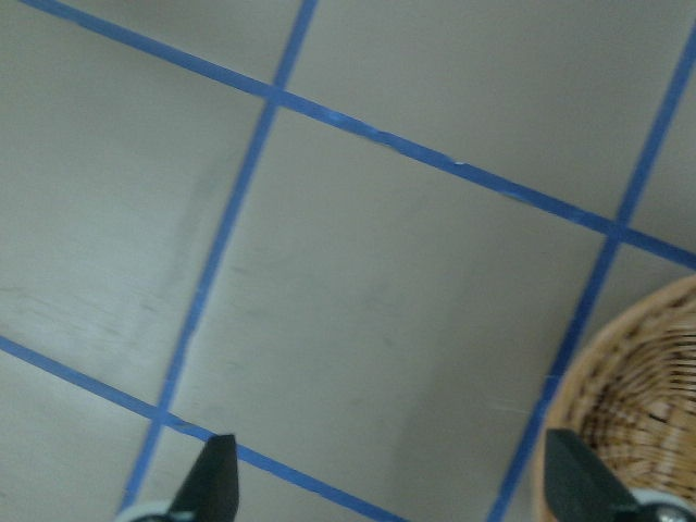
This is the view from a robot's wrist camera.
[INFO] lens-to-point (x=202, y=365) distance (cm): 35.3
[INFO] estimated 3D distance, point (x=411, y=382) to point (x=46, y=265) (cm): 27.1
[INFO] depth difference (point (x=46, y=265) farther than point (x=674, y=42)) (cm): 5.4
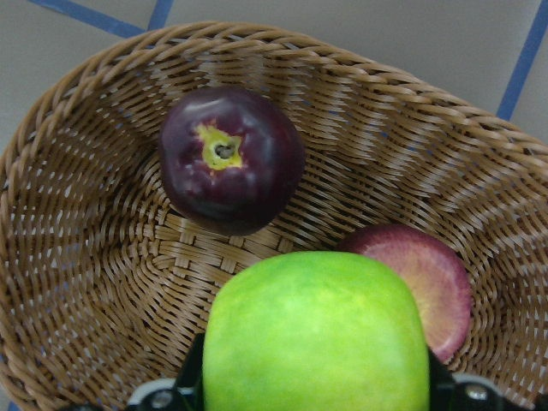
[INFO] lens-to-point (x=186, y=364) distance (cm): 12.7
[INFO] estimated 3D distance, point (x=477, y=337) to point (x=186, y=364) (cm): 20.1
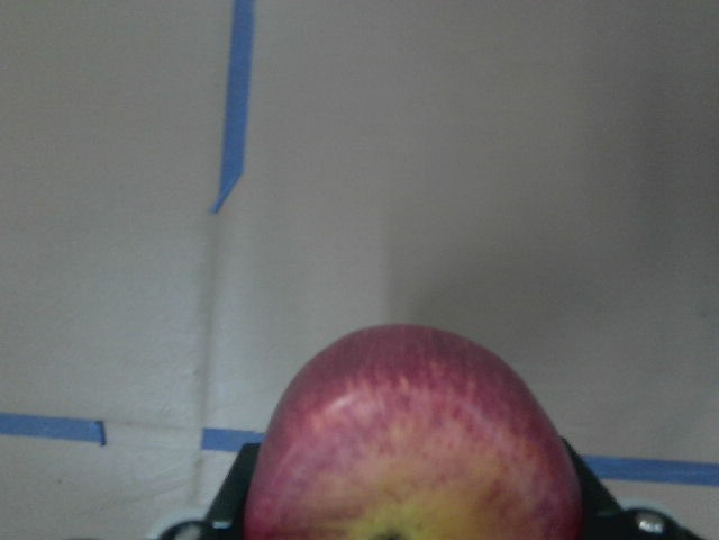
[INFO] lens-to-point (x=378, y=92) distance (cm): 22.2
[INFO] estimated 3D distance, point (x=639, y=169) to point (x=422, y=136) (cm): 9.2
